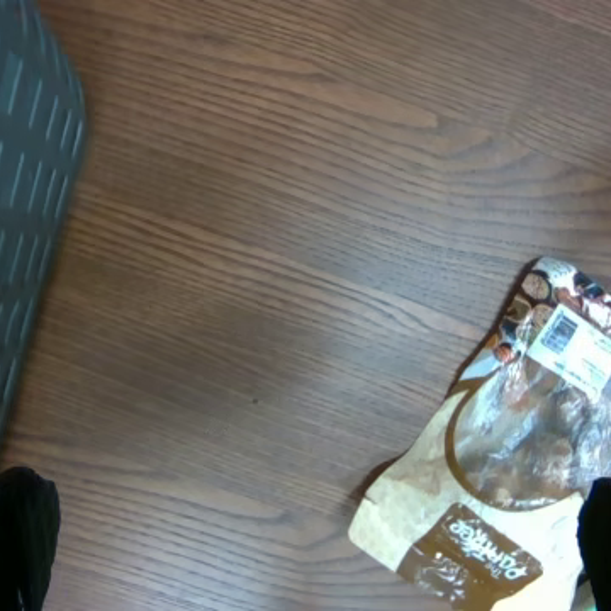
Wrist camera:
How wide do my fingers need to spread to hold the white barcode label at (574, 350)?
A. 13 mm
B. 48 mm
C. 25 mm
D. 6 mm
B.
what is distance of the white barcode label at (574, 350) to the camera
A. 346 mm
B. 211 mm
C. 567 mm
A.
